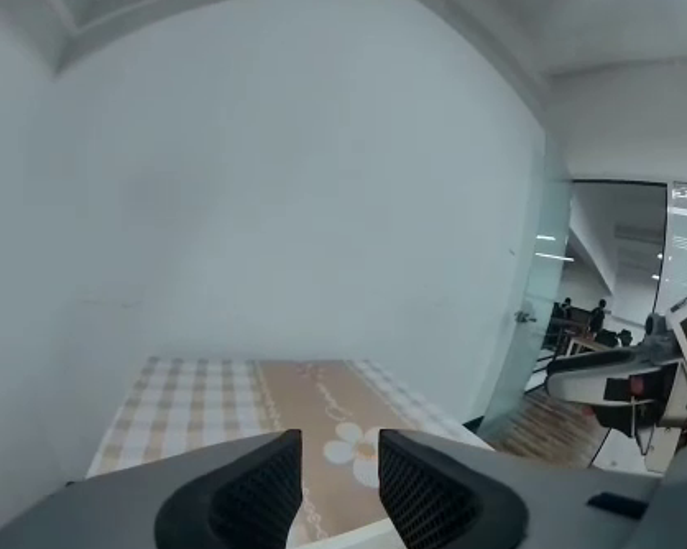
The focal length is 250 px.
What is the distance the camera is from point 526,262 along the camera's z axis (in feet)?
4.91

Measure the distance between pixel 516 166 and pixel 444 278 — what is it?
3.176ft

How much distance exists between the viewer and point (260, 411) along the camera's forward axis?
0.47 metres

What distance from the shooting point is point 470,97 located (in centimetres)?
111.5

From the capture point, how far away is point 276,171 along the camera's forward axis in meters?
0.76

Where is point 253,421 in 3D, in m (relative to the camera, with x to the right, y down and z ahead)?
(-0.186, 0.300, 0.436)

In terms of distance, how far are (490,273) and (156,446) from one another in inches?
64.09

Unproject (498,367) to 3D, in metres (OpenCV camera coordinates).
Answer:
(1.056, 0.600, 1.435)

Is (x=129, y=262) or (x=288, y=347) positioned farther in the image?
(x=288, y=347)

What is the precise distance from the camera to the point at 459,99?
3.545 ft

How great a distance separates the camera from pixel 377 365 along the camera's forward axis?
86.1 centimetres

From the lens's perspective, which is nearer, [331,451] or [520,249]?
[331,451]

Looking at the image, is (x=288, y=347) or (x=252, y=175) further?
(x=288, y=347)

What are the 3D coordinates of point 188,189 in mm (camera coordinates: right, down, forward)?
(-449, -259, 648)

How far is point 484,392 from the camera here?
4.886 ft

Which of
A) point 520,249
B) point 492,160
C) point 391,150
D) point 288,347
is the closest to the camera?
point 288,347

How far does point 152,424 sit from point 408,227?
3.431ft

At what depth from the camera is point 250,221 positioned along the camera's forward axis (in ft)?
2.44

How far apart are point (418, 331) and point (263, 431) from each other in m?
0.88

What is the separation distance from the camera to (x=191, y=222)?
66.3 centimetres

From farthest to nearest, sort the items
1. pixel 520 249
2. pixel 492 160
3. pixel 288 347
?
pixel 520 249 > pixel 492 160 > pixel 288 347

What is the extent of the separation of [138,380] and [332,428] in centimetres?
48.1

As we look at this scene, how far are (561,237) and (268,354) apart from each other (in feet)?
7.70
